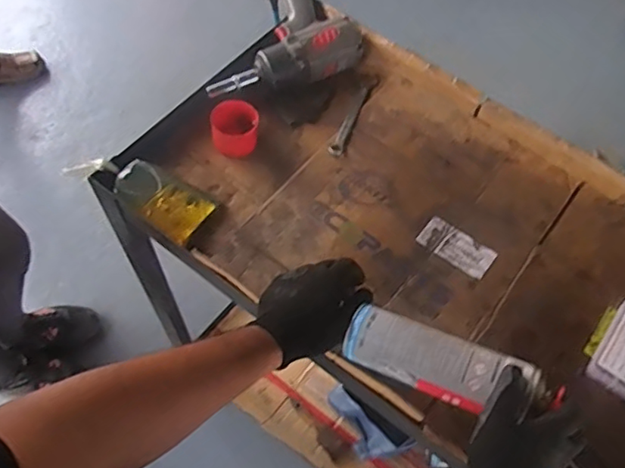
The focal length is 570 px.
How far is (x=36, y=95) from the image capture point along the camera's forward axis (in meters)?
2.056

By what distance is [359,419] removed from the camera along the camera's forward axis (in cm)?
133.7

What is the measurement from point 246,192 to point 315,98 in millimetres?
198

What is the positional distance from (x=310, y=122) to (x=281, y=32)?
15.0 centimetres

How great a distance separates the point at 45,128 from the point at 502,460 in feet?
6.209

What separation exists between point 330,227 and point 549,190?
1.063ft

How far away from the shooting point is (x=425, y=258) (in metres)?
0.770

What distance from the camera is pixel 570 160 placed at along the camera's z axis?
0.827 m

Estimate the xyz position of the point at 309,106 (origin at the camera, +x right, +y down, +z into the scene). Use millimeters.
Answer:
(-5, -197, 894)

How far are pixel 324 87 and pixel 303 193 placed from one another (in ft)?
0.657

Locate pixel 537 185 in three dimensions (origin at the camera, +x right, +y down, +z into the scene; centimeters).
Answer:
(32.6, -7.0, 82.7)

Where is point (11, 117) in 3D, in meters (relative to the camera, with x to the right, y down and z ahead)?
(-1.064, -0.411, 2.057)

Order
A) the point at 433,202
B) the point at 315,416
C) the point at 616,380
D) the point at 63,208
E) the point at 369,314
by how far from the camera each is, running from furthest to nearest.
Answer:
the point at 63,208
the point at 315,416
the point at 433,202
the point at 616,380
the point at 369,314

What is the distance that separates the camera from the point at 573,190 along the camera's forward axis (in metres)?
0.820

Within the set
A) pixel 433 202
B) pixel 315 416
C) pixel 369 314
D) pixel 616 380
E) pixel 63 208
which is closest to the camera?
pixel 369 314

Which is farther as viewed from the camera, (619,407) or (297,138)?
(297,138)

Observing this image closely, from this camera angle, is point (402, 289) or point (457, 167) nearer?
point (402, 289)

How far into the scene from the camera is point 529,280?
755 millimetres

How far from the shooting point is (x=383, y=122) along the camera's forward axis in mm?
877

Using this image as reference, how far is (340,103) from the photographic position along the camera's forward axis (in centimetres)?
90.5

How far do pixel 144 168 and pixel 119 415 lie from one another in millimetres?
417

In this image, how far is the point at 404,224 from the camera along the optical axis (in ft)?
2.605

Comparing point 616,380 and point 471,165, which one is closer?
point 616,380
